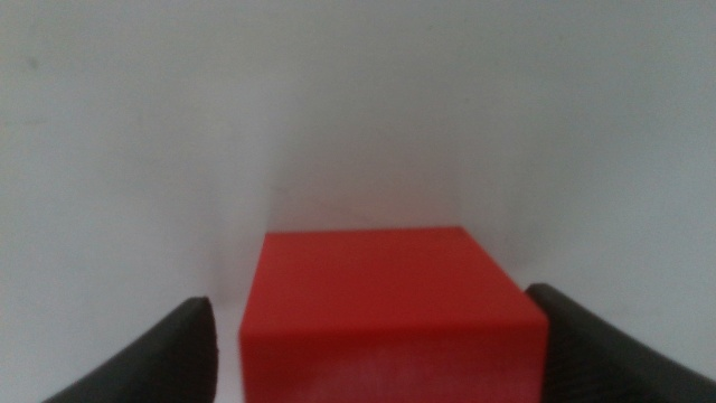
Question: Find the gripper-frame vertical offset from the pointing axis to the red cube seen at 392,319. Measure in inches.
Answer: Up: 0.6in

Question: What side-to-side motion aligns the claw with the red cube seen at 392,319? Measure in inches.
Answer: Right: 0.1in

